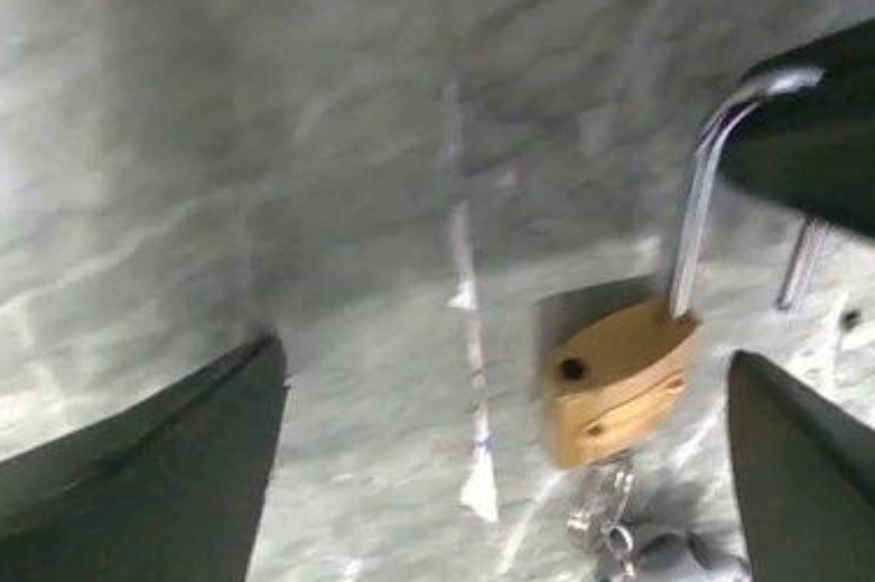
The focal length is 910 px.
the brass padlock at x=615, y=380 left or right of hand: right
